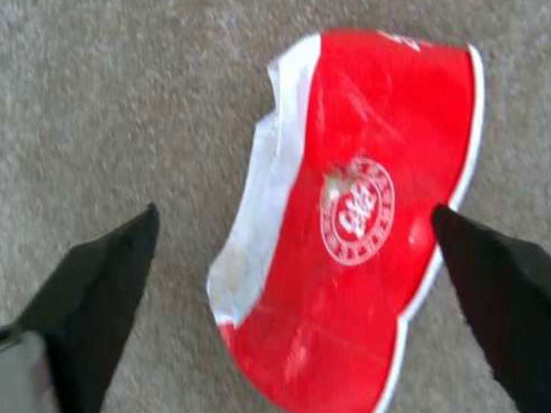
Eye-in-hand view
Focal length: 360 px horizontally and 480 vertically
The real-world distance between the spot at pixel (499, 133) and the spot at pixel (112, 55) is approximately 22.0 centimeters.
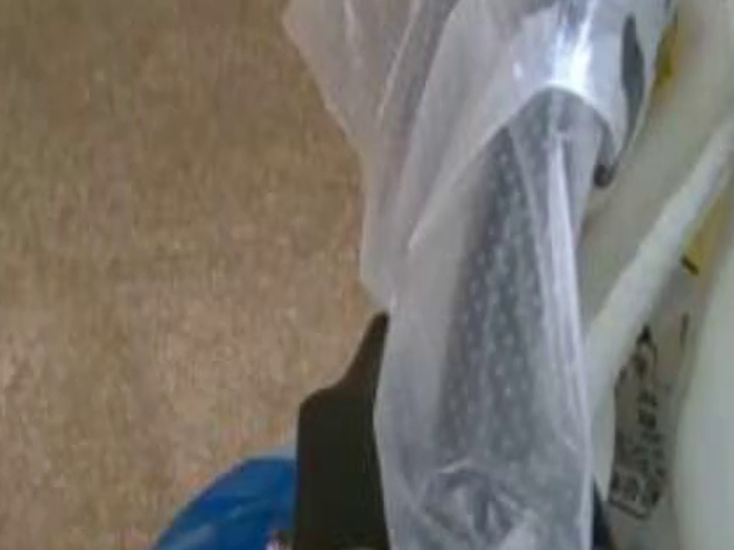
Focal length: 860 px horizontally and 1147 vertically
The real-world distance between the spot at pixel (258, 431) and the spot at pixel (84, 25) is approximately 24.5 centimeters.
